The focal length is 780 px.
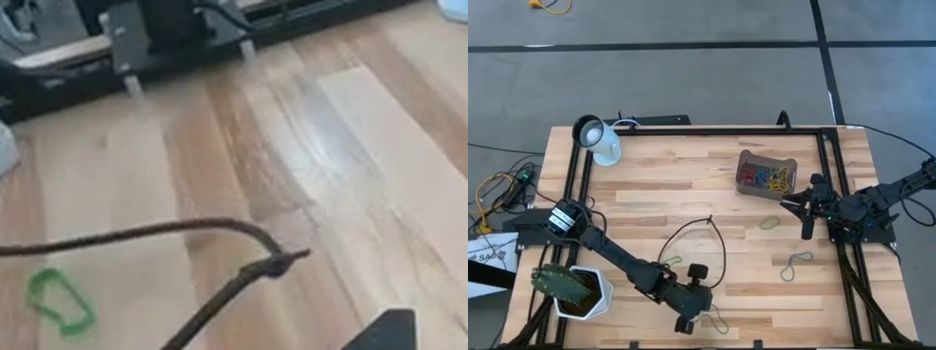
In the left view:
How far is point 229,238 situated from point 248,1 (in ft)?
1.257

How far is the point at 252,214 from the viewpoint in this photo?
1.660 ft

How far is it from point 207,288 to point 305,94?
9.29 inches

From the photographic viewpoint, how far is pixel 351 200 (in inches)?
19.16

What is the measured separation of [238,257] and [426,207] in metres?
0.115

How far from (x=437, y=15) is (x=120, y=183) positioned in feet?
1.078

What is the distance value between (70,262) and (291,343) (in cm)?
18.3

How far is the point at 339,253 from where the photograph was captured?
44.4cm

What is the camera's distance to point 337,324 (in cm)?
39.4

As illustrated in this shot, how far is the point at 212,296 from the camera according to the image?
44.7 centimetres

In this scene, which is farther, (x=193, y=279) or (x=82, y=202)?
(x=82, y=202)

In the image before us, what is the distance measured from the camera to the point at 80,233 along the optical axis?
1.797 feet

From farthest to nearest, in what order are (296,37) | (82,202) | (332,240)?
1. (296,37)
2. (82,202)
3. (332,240)

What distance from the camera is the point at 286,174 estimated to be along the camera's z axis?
1.768 feet

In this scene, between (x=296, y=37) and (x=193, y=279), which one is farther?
(x=296, y=37)

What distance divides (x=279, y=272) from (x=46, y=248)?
0.170 m

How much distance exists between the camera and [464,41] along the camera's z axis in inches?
25.25

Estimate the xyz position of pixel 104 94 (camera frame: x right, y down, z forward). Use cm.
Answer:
(-11.2, -7.2, 75.1)

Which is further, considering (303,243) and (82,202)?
(82,202)

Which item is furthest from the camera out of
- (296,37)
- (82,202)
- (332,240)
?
(296,37)

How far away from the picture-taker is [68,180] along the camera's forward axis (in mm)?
620

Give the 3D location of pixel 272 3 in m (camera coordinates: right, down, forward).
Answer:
(0.041, -0.170, 0.793)

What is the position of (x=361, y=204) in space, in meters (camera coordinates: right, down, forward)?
(0.079, 0.019, 0.480)
